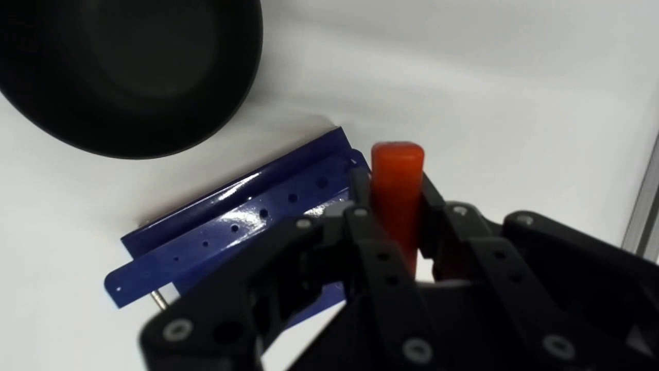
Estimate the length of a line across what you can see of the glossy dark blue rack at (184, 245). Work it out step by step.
Actual span ~ 21.2 cm
Opposite edges: (106, 289), (363, 158)
Span in the image = sqrt((363 - 106)**2 + (289 - 158)**2) = 288 px
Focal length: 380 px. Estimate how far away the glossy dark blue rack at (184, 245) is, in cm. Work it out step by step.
Distance from the camera = focal length * actual span / span in the image = 380 * 21.2 / 288 = 28.0 cm
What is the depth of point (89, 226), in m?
0.318
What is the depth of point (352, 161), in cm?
28.7
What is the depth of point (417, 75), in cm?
31.6
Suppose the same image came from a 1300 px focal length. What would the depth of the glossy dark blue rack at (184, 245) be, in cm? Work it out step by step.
Distance from the camera = focal length * actual span / span in the image = 1300 * 21.2 / 288 = 95.7 cm
